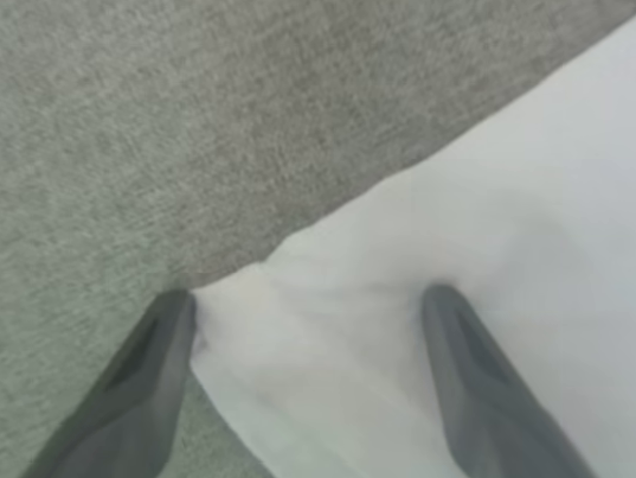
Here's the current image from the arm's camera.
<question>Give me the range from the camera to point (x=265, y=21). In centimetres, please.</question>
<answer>~9.1 cm</answer>
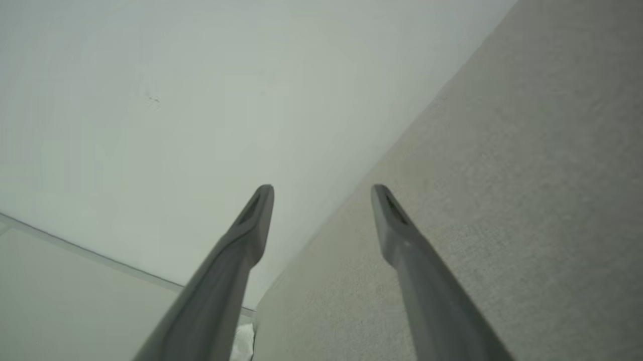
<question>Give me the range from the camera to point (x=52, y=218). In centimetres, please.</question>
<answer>~88.9 cm</answer>
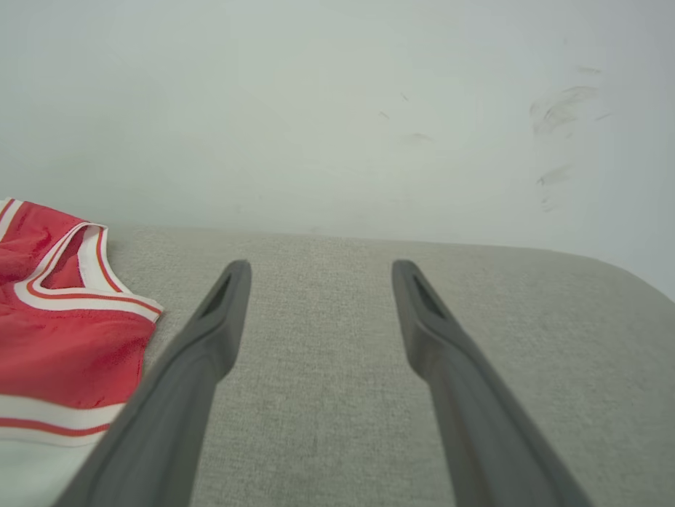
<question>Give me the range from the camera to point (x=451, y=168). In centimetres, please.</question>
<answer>~53.2 cm</answer>
